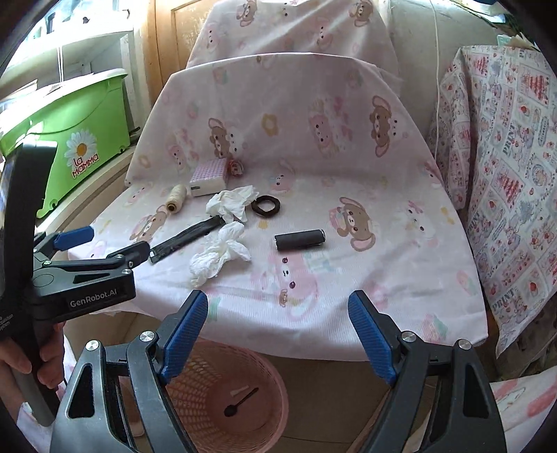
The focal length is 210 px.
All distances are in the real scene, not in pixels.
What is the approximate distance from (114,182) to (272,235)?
51.7 centimetres

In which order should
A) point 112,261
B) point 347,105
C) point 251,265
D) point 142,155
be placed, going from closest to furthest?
1. point 112,261
2. point 251,265
3. point 347,105
4. point 142,155

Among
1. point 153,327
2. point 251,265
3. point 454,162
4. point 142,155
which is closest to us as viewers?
point 251,265

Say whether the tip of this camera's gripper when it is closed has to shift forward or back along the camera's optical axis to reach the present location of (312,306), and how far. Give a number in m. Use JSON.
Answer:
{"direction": "forward", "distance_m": 0.037}

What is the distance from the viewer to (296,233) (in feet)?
0.70

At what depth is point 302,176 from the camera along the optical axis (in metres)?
0.33

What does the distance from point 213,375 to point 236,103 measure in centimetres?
56.5

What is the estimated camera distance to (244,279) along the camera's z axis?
190mm

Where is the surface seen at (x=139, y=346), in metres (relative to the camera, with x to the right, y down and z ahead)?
(-0.053, 0.043, 0.061)

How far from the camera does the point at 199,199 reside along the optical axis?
29.7 cm

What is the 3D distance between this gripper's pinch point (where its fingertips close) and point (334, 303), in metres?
0.06

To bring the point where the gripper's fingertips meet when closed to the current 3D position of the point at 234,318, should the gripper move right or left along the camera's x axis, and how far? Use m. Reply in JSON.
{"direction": "left", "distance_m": 0.037}

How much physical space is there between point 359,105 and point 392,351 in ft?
1.01

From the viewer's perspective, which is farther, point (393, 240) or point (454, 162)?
point (454, 162)

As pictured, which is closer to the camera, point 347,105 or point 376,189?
point 347,105

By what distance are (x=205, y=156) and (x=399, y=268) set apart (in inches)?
13.71

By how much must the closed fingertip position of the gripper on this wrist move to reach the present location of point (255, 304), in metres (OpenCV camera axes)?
(-0.021, 0.020, 0.041)

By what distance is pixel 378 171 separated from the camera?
30.7 centimetres

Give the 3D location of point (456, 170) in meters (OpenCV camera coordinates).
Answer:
(0.334, -0.121, 0.282)

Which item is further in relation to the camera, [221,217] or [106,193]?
[106,193]

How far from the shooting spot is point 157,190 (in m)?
0.33

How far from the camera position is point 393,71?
0.29m

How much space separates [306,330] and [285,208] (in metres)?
0.16

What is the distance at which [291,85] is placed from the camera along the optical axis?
24.4 cm

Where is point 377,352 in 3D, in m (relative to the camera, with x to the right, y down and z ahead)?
(0.040, 0.047, 0.070)

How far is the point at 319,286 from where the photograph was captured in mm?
181

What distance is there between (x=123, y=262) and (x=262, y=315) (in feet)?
0.38
